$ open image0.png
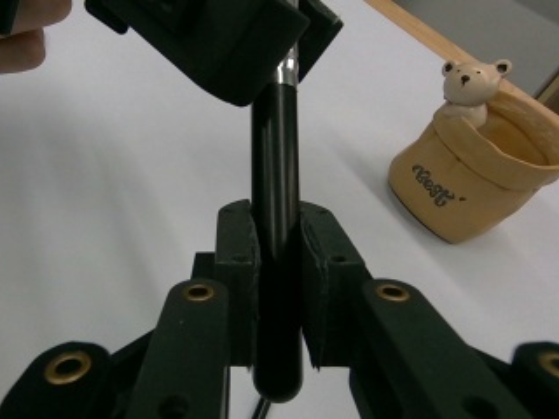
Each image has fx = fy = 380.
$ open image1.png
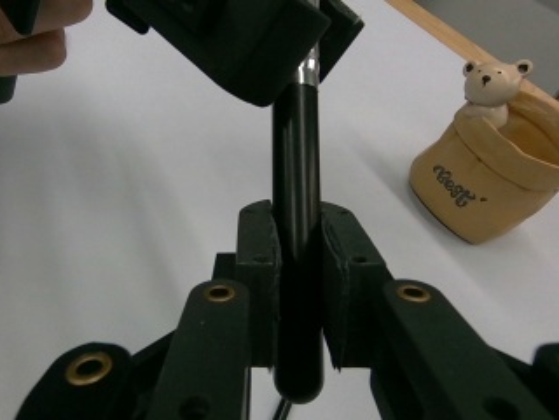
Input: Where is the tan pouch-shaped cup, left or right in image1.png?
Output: Right.
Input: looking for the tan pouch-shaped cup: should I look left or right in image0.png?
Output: Right.
